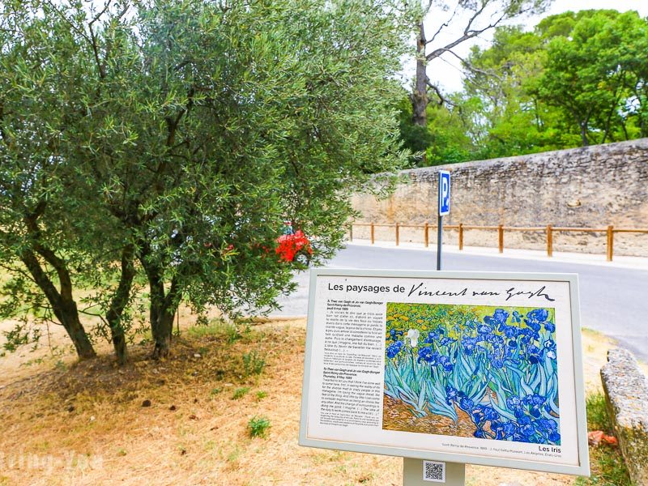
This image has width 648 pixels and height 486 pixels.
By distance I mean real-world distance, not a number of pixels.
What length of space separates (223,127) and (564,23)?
31879mm

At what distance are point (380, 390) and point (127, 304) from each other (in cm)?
318

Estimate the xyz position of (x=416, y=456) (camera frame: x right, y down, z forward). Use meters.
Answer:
(0.37, 0.85, 1.93)

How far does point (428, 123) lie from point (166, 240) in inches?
1230

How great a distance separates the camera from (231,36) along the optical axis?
11.6 ft

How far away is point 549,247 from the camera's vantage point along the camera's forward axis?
48.0 ft

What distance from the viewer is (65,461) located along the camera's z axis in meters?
3.41

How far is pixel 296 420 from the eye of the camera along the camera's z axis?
377 cm

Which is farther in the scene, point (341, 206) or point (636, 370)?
point (341, 206)

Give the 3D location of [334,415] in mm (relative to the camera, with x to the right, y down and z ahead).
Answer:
(46, 731, 2036)

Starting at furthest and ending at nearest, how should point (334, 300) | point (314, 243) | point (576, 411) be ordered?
1. point (314, 243)
2. point (334, 300)
3. point (576, 411)

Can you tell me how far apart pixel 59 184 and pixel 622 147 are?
52.1 ft

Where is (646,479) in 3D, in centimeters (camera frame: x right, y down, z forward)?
(175, 128, 262)

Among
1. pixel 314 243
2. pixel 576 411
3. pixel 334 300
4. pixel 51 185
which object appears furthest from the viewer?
pixel 314 243

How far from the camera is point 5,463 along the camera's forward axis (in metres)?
3.43

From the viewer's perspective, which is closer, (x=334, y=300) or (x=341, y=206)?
(x=334, y=300)

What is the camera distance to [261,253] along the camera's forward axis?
14.3ft

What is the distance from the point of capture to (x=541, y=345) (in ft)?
6.40

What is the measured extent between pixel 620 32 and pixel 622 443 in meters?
20.4

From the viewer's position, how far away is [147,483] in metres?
3.05

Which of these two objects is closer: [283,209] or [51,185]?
[51,185]

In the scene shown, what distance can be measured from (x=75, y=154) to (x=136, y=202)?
646 millimetres

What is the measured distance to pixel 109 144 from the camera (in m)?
3.55
